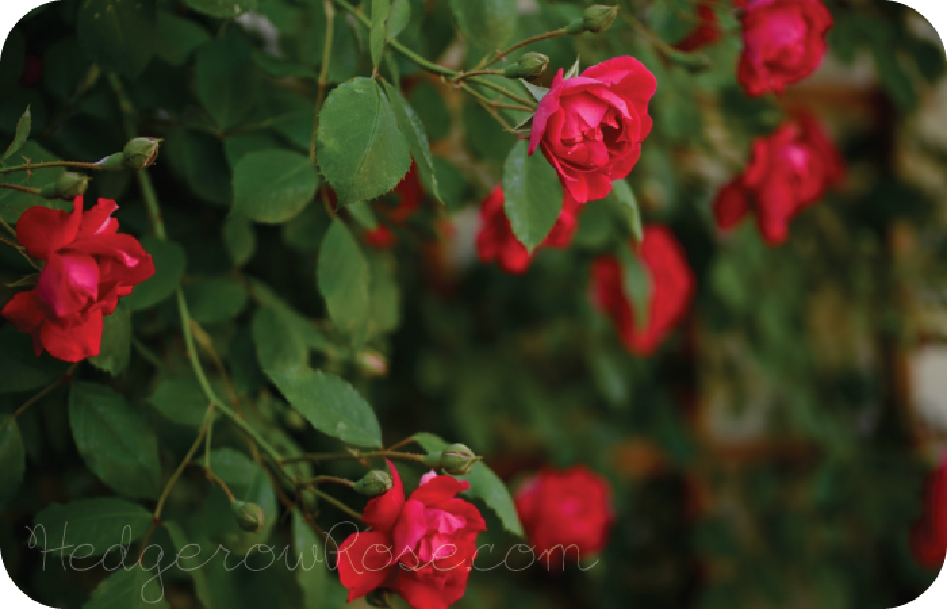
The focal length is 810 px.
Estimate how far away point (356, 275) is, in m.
0.42
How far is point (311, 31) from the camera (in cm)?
44.0
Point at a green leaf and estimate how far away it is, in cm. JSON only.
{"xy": [360, 142], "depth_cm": 32.0}
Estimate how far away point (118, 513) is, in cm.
37.6
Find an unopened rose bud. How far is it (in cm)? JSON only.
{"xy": [453, 459], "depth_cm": 33.6}
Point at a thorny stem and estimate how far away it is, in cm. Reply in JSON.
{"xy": [355, 456], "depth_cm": 35.2}
